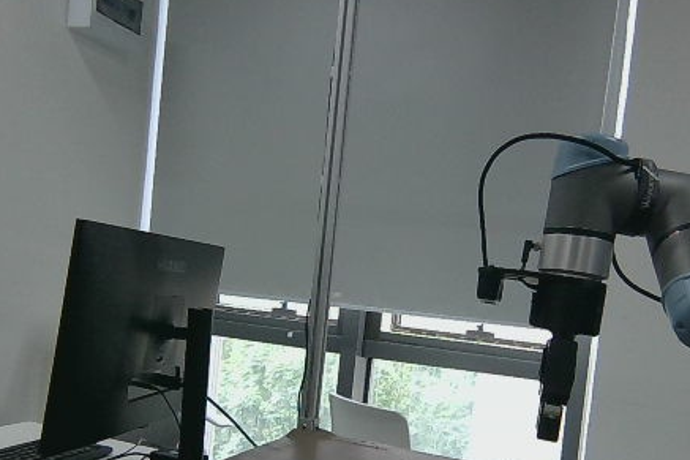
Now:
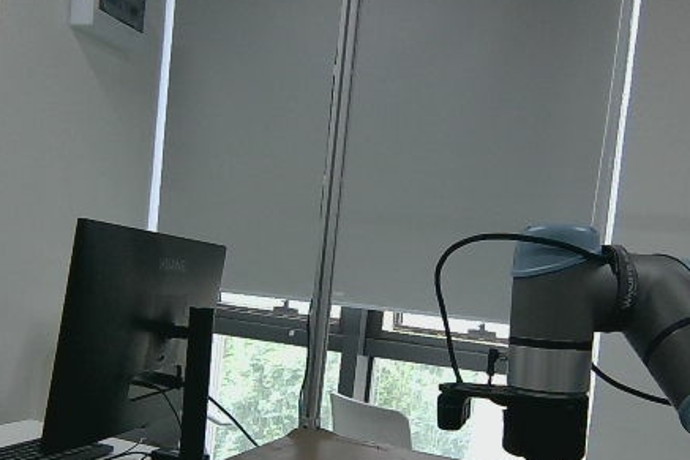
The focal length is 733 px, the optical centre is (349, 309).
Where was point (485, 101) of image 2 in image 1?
[482, 102]
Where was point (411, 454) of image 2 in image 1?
[410, 454]
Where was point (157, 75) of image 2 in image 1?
[154, 76]
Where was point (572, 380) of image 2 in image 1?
moved
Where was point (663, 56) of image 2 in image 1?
[660, 56]
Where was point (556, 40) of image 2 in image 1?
[553, 40]
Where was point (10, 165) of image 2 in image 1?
[8, 167]
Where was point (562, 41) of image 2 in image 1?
[559, 42]
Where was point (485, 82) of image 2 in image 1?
[482, 83]
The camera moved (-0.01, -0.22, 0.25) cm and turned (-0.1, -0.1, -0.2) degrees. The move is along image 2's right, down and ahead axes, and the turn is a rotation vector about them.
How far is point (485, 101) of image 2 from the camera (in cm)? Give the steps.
Same point in image 1: (482, 102)
Lens distortion: small
Without the rotation = (482, 102) rotated by (0.1, 0.1, 0.2) degrees = (484, 101)
Disparity in x = 484 − 485 = -1 px, too small to triangulate
Estimated depth ≈ 251.5 cm
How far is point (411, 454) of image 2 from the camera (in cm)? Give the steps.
Same point in image 1: (410, 454)
Lens distortion: small
Without the rotation = (410, 454) rotated by (0.1, 0.1, 0.2) degrees = (411, 453)
Disparity in y = 453 − 454 = -1 px, too small to triangulate
Estimated depth ≈ 132.2 cm
